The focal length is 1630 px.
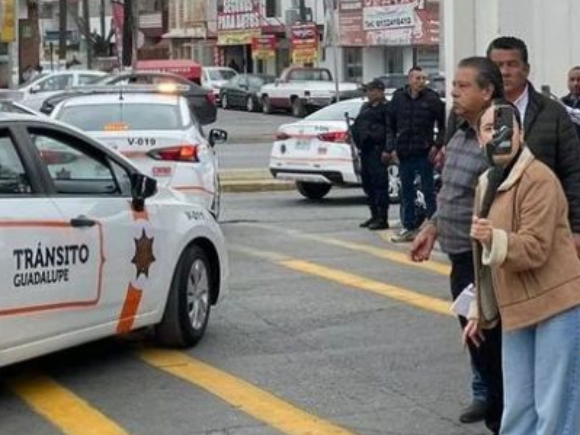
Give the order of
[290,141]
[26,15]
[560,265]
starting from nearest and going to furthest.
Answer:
[560,265]
[290,141]
[26,15]

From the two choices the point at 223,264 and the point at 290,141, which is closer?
the point at 223,264

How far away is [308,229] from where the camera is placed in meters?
18.2

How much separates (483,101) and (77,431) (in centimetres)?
293

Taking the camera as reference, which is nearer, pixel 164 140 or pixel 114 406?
pixel 114 406

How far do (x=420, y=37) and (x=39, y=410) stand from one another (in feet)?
174

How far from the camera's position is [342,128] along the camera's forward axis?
2148 cm

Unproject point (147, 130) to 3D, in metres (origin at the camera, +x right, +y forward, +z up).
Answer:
(-1.43, 16.57, 0.88)

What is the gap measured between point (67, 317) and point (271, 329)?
247 centimetres

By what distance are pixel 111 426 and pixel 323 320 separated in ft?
11.5

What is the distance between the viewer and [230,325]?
1148cm

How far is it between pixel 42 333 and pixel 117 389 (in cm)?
64

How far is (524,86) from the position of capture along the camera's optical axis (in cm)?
751

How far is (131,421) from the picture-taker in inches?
334

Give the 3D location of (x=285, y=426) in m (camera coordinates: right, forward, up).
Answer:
(-0.02, 8.29, -1.06)

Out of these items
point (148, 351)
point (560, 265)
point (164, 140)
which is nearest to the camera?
point (560, 265)

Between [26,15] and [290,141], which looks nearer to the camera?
[290,141]

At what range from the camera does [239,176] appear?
2641cm

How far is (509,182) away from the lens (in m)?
6.08

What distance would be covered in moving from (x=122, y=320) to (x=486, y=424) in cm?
266

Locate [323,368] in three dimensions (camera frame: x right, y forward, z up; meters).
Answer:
(0.20, 9.83, -0.91)

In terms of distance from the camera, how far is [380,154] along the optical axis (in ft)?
58.1

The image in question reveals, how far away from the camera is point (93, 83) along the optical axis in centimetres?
4019
